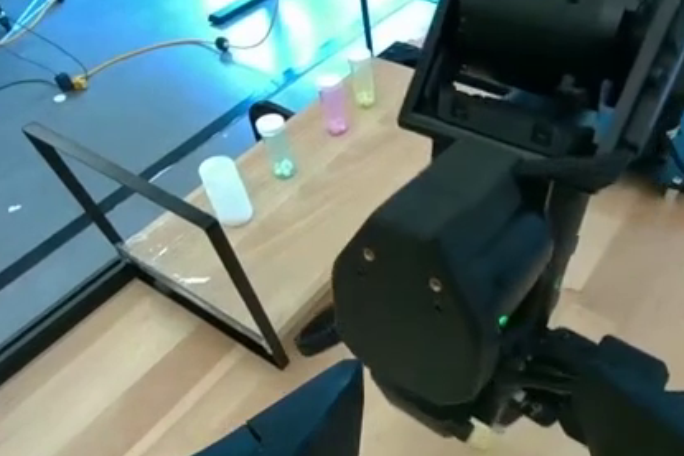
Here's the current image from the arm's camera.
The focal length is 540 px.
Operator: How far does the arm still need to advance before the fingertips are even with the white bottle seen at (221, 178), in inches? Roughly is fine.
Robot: About 15in.
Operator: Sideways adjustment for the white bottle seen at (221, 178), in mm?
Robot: Left: 191mm.
